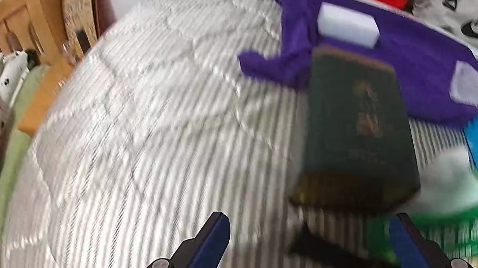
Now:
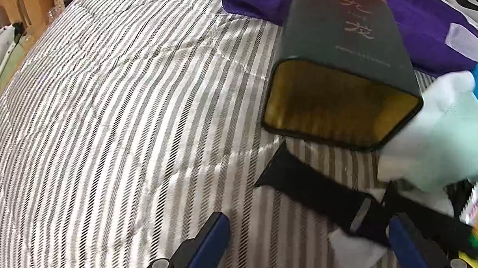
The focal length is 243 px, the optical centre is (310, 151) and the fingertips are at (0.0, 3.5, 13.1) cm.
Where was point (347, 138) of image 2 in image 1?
[359, 204]
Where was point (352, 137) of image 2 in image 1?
[363, 203]
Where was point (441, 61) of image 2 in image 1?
[445, 113]
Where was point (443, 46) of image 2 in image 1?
[448, 99]
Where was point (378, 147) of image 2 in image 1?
[385, 213]
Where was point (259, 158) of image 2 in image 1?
[288, 230]
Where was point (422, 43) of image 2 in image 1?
[428, 101]
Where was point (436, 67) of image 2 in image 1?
[440, 118]
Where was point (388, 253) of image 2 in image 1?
out of view
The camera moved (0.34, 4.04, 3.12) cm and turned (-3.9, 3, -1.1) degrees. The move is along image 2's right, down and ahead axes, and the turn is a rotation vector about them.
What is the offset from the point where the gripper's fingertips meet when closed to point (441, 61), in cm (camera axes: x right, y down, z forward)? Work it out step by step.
In image 1: (445, 113)
Lens distortion: too large to triangulate
Estimated depth ≈ 22.5 cm
Right of the camera ≈ 14.3 cm
Down from the camera ≈ -9.9 cm
Offset = (right, down, depth) - fingertips = (14.3, -9.9, 22.5) - (0.0, 3.5, 13.1) = (14.3, -13.4, 9.4) cm
Would the fingertips close on that exact spot? no
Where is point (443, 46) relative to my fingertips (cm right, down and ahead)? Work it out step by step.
In image 1: (448, 99)
Lens distortion: too large to triangulate
Estimated depth ≈ 21.3 cm
Right of the camera ≈ 14.2 cm
Down from the camera ≈ -11.2 cm
Offset = (right, down, depth) - fingertips = (14.2, -11.2, 21.3) - (0.0, 3.5, 13.1) = (14.2, -14.7, 8.2) cm
Would the fingertips close on that exact spot? no
